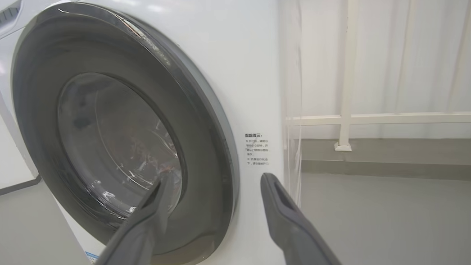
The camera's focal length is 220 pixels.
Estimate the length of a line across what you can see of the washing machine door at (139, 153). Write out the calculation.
Actual span ≈ 44.3 cm
Edges: (45, 10), (208, 256)
Apparent span = √((208 − 45)² + (256 − 10)²) = 295 px
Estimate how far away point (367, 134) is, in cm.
99.7
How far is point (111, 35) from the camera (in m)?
0.271
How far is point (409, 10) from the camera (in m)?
0.724
